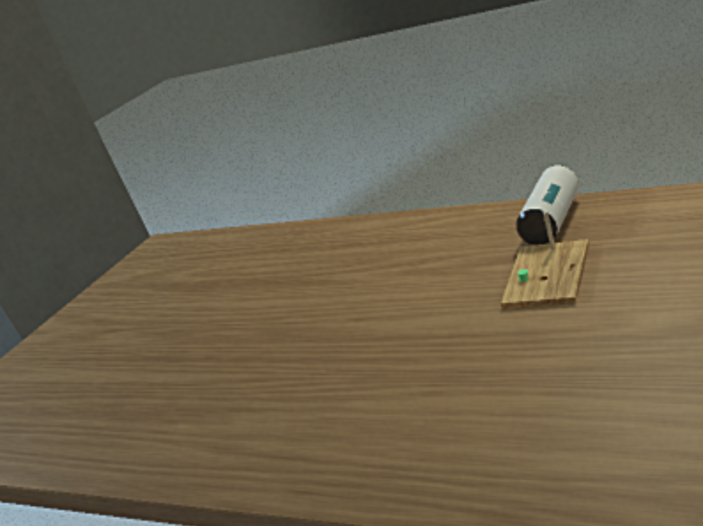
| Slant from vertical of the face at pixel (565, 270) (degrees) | 89° |
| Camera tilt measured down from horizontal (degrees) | 25° |
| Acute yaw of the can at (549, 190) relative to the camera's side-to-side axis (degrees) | 64° |
